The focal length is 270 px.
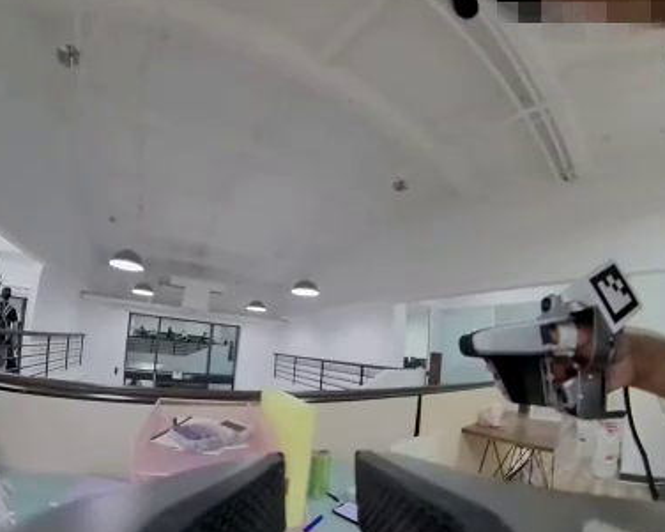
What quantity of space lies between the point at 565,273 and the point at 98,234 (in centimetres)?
795.7

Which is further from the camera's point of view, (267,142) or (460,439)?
(267,142)

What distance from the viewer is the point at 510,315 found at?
4.686 m

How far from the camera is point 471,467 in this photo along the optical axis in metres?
1.398

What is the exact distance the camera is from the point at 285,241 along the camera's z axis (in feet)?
17.519

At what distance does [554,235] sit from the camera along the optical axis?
285.4 centimetres

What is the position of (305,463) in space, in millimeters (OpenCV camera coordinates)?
(-51, 371, 411)

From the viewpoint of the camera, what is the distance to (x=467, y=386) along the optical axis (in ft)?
5.486

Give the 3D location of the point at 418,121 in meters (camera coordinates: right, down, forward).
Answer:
(0.903, -1.578, 2.741)

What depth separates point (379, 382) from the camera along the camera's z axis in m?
3.215

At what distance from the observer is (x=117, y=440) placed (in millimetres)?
522

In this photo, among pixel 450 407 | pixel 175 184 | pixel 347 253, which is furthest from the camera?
pixel 347 253

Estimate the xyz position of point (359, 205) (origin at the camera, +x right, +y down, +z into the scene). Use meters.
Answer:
(0.428, -0.953, 4.250)

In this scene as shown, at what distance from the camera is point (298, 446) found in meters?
0.415

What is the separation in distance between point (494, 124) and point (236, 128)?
2.811m

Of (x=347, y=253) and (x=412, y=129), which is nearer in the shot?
(x=412, y=129)

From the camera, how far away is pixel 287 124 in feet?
9.589

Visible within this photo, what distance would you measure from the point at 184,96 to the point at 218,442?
3273 millimetres

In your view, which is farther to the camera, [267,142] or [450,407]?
[267,142]

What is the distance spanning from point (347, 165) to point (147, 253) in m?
5.057

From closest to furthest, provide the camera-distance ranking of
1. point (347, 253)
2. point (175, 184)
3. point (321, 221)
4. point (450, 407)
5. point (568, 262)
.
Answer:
point (450, 407)
point (568, 262)
point (175, 184)
point (321, 221)
point (347, 253)

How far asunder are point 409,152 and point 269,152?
5.562 feet

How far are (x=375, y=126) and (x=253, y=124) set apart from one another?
1339 millimetres
